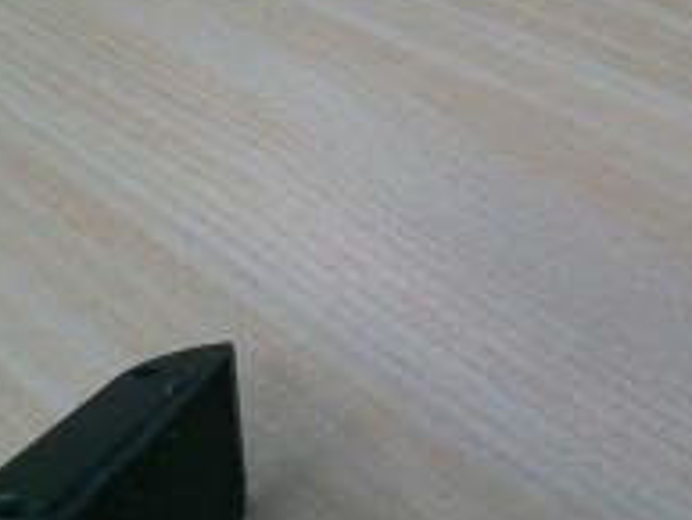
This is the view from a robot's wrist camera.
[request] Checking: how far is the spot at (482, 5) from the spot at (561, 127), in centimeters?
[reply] Roughly 3.3cm.
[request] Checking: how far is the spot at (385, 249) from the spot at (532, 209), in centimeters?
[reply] Roughly 2.4cm.
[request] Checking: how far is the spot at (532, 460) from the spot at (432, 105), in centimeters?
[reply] Roughly 6.5cm.
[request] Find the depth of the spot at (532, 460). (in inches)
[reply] Roughly 3.9in.
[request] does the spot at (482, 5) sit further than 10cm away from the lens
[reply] Yep.
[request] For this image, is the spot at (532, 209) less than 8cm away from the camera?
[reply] Nope.
